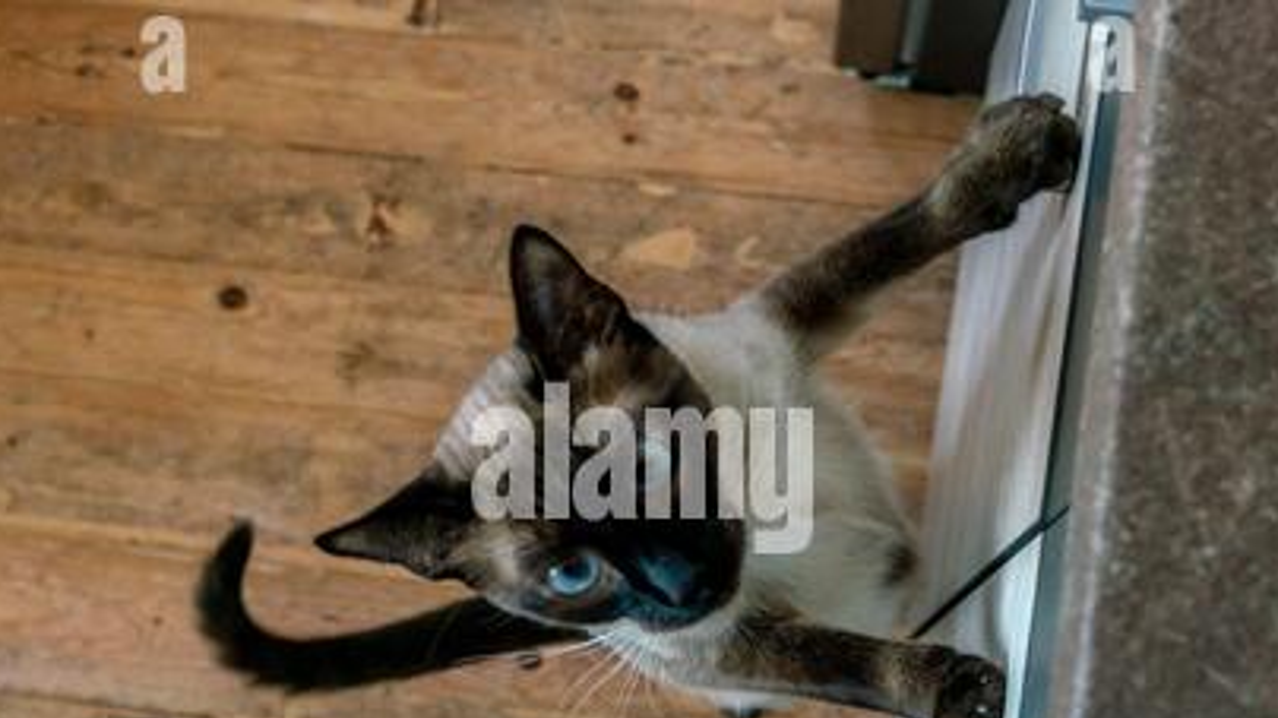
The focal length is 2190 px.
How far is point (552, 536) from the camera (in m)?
0.730
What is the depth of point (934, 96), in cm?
103.1
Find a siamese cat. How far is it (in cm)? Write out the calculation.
Position in the image: (684, 558)
Endpoints: (273, 684), (1077, 159)
Span in pixels = √((1077 - 273)² + (684 - 159)²) = 960 px
Real span ≈ 33.0 cm
Distance = focal length × real span / span in pixels = 2190 × 33.0 / 960 = 75.3 cm
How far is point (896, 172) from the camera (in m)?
1.027
